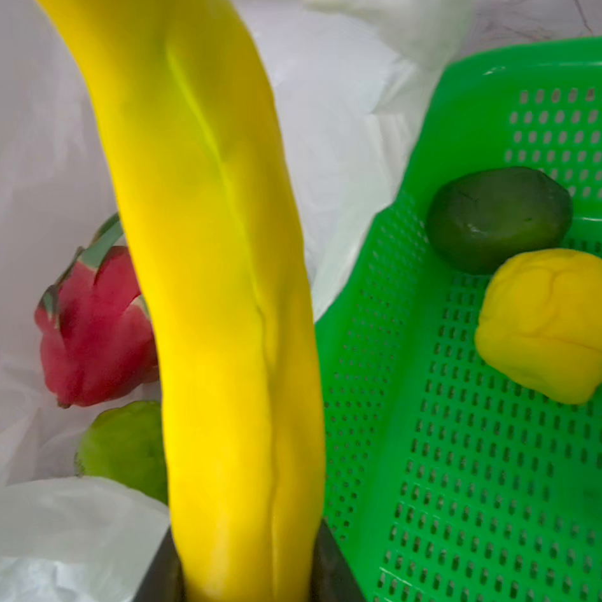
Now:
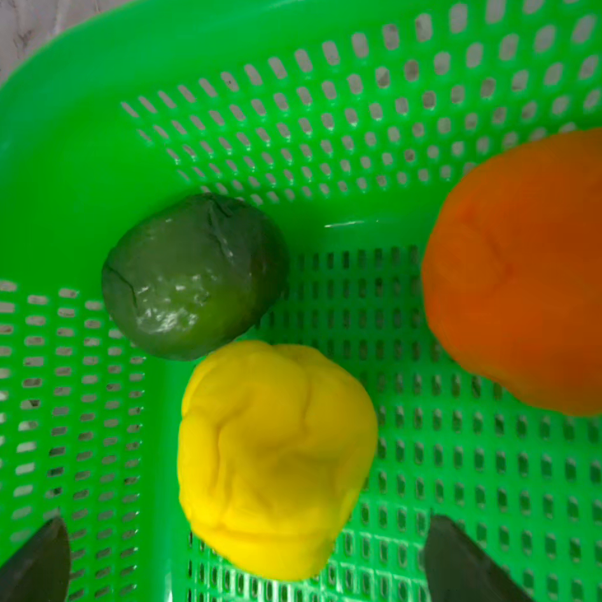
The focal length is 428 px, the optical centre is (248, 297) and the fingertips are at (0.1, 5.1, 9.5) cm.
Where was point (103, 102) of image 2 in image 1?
[513, 87]
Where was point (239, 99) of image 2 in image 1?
out of view
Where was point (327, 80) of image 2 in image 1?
out of view
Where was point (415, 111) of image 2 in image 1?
out of view
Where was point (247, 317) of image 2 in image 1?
[545, 244]
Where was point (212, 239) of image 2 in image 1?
[541, 187]
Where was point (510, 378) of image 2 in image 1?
out of view
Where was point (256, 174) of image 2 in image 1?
[562, 167]
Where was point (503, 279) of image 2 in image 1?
out of view
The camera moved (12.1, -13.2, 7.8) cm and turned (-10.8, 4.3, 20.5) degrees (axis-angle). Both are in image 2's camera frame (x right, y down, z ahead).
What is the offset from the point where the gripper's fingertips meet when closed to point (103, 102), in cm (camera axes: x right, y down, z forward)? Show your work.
In image 1: (513, 87)
Lens distortion: small
Without the rotation = (513, 87) rotated by (10.8, -4.3, -20.5) degrees = (392, -99)
Parallax in x = 392 - 103 = 289 px
Pixels from centre = 392 - 248 = 144 px
Depth = (focal length * move right - pixels from centre * move ahead) / parallax = (428 * 12.1 - 144 * 7.8) / 289 = (5178.8 - 1123.2) / 289 = 4055.6 / 289 = 14.0 cm
Right of the camera ≈ -4.8 cm
Down from the camera ≈ -5.9 cm
Offset = (right, down, depth) - fingertips = (-4.8, -5.9, 14.0) - (0.1, 5.1, 9.5) = (-4.9, -11.0, 4.5) cm
Between the fingers? no
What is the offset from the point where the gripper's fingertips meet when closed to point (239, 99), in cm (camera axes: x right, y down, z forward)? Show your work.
In image 1: out of view, so can't triangulate
Depth ≈ 12.7 cm
Right of the camera ≈ -0.3 cm
Down from the camera ≈ -5.5 cm
Offset = (right, down, depth) - fingertips = (-0.3, -5.5, 12.7) - (0.1, 5.1, 9.5) = (-0.4, -10.6, 3.2) cm
Between the fingers? no
